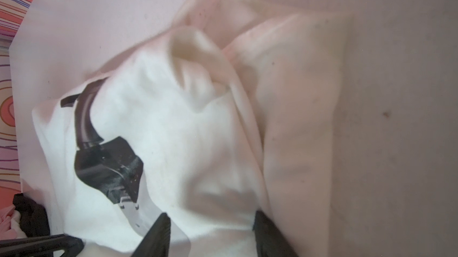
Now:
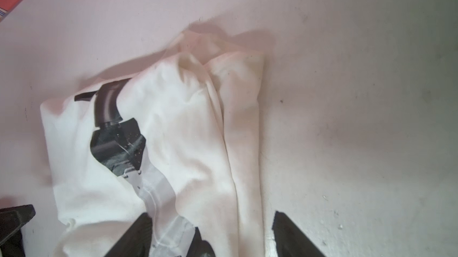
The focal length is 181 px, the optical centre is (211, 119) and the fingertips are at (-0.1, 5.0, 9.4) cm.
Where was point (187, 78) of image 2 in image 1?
[190, 78]
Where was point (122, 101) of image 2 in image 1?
[97, 114]
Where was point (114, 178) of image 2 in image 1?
[110, 206]
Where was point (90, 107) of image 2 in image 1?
[72, 117]
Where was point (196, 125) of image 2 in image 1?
[215, 147]
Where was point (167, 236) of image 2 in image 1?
out of view
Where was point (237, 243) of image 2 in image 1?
out of view
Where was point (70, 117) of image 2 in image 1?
[58, 127]
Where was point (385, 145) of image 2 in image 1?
out of view
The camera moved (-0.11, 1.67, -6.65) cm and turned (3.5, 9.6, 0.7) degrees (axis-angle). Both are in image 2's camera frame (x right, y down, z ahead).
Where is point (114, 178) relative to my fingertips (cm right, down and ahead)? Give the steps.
Same point in image 1: (110, 206)
Lens distortion: small
Without the rotation = (110, 206) rotated by (-3.5, -9.6, -0.7) degrees = (62, 234)
Parallax in y = 234 - 178 = 56 px
Pixels from centre = 234 - 119 = 115 px
Depth = (focal length × move down - pixels from centre × move ahead) / parallax = (181 × 1.67 - 115 × (-6.65)) / 56 = (302.27 - (-764.75)) / 56 = 1067.02 / 56 = 19.1 cm
Right of the camera ≈ -10.2 cm
Down from the camera ≈ 5.9 cm
Offset = (right, down, depth) - fingertips = (-10.2, 5.9, 19.1) - (-0.1, 5.0, 9.4) = (-10.1, 0.9, 9.7) cm
Between the fingers? no
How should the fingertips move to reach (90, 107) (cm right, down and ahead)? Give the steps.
Same point in image 1: (72, 117)
Lens distortion: small
Without the rotation = (72, 117) rotated by (-3.5, -9.6, -0.7) degrees = (16, 131)
Parallax in x = 16 - 90 = -74 px
Pixels from centre = 16 - 211 = -195 px
Depth = (focal length × move right - pixels from centre × move ahead) / parallax = (181 × (-0.11) - (-195) × (-6.65)) / (-74) = (-19.91 - 1296.75) / (-74) = -1316.66 / (-74) = 17.8 cm
Right of the camera = (x - centre x) × depth / focal length = (90 - 211) × 17.8 / 181 = -11.9 cm
Down from the camera = (y - centre y) × depth / focal length = (107 - 119) × 17.8 / 181 = -1.2 cm
Offset = (right, down, depth) - fingertips = (-11.9, -1.2, 17.8) - (-0.1, 5.0, 9.4) = (-11.8, -6.2, 8.4) cm
Between the fingers? no
